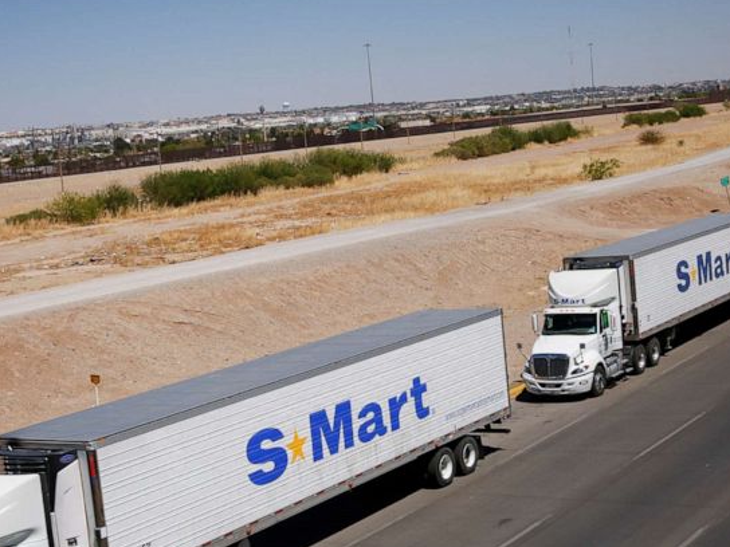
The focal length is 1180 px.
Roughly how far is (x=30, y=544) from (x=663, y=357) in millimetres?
24693

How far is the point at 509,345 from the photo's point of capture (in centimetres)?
3948

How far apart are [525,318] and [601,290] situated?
1115cm

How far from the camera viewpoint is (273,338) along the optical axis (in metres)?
42.1

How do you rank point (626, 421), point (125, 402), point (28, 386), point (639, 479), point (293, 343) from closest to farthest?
point (125, 402) < point (639, 479) < point (626, 421) < point (28, 386) < point (293, 343)

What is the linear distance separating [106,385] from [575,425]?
14.6 meters

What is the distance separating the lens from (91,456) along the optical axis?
55.9 ft

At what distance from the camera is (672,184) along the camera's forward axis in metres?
79.0

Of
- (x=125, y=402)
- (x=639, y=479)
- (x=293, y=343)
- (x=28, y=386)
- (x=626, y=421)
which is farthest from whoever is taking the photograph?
(x=293, y=343)

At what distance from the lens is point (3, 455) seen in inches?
695

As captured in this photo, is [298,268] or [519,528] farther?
[298,268]

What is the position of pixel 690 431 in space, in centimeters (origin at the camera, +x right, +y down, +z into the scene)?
(770, 372, 2745)

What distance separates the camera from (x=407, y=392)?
77.7 feet

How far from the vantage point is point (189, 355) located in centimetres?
3933

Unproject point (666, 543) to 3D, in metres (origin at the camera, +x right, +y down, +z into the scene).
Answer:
(5.20, 4.67, 19.96)

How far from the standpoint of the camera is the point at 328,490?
21.4m

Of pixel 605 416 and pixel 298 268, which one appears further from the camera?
pixel 298 268

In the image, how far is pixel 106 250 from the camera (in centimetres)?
5985

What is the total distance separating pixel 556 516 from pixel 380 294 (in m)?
26.8

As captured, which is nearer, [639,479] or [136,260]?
[639,479]

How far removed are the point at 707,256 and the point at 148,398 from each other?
23.5m

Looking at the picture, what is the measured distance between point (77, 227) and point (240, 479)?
58862 millimetres

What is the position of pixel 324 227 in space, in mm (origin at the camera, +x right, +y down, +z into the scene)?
(-2190, -2480, 64225)
